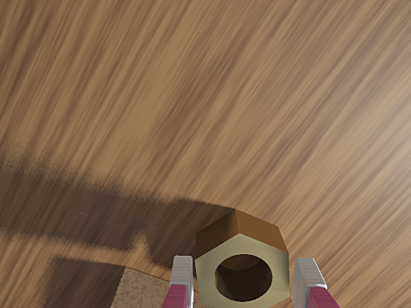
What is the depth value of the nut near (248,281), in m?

approx. 0.145 m

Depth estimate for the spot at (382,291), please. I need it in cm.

approx. 15.7 cm

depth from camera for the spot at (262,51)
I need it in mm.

approx. 121 mm

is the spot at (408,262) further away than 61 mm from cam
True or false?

true

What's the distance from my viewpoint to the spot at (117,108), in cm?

approx. 12.8 cm

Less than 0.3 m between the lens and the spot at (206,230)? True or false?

true

